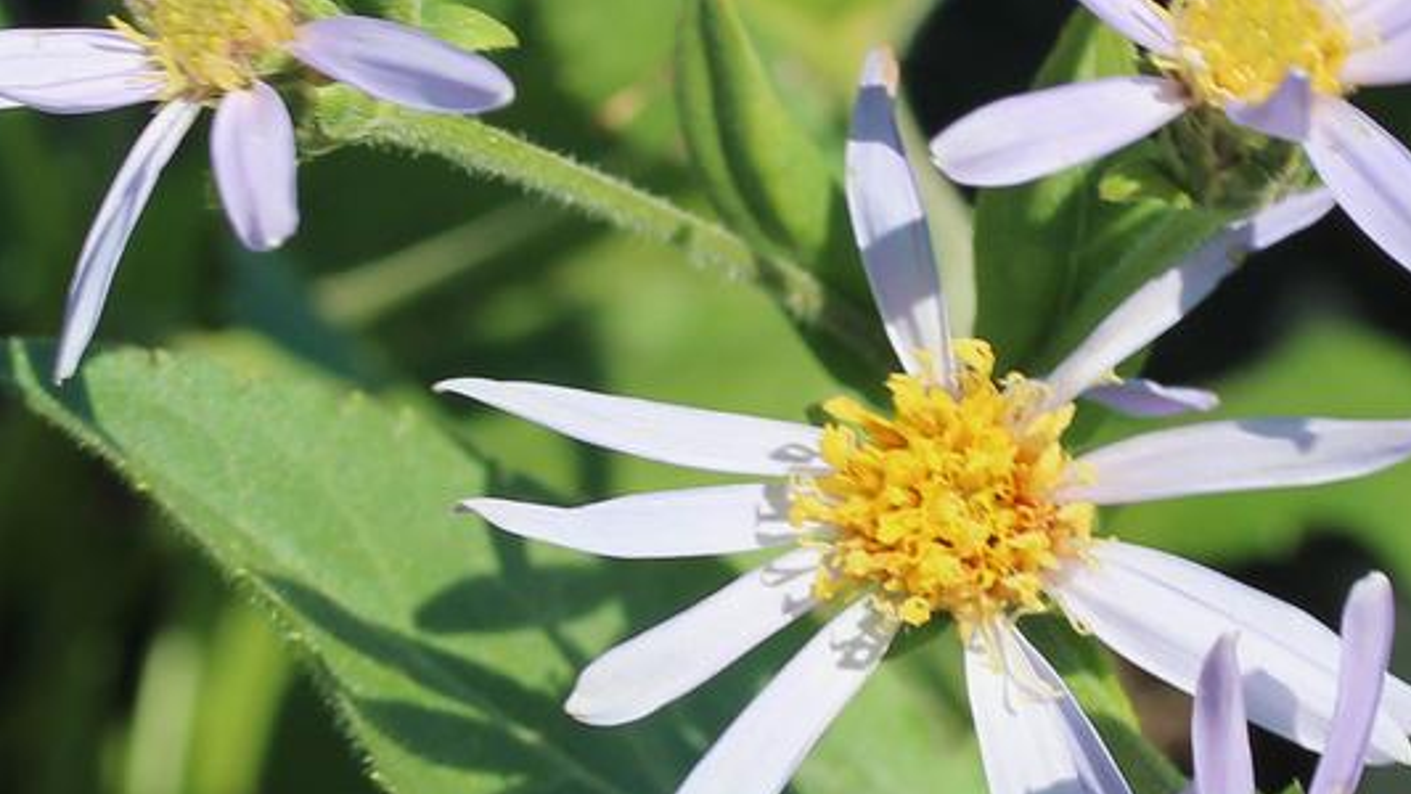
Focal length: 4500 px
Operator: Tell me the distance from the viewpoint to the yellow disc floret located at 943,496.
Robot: 15.5 cm.
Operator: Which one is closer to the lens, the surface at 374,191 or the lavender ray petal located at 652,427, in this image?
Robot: I'd say the lavender ray petal located at 652,427.
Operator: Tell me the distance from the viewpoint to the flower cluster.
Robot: It's roughly 15.6 cm from the lens.
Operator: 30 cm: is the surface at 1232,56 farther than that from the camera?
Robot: no
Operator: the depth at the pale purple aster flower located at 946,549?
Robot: Depth: 15.5 cm.
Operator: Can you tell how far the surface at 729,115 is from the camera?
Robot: Maybe 15.5 cm.
